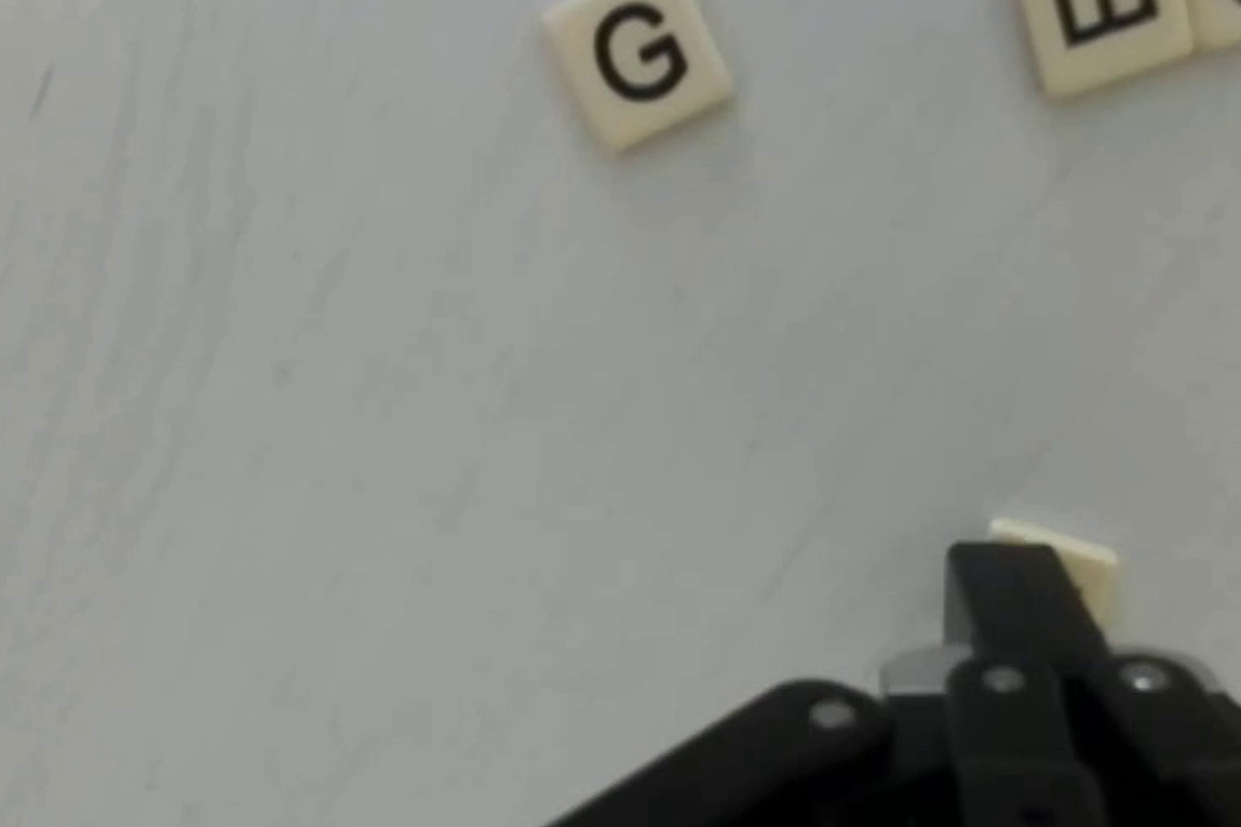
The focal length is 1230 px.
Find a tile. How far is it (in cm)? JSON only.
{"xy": [628, 31], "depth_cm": 15.3}
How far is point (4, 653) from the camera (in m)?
0.196
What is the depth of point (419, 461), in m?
0.179
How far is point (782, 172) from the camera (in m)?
0.161
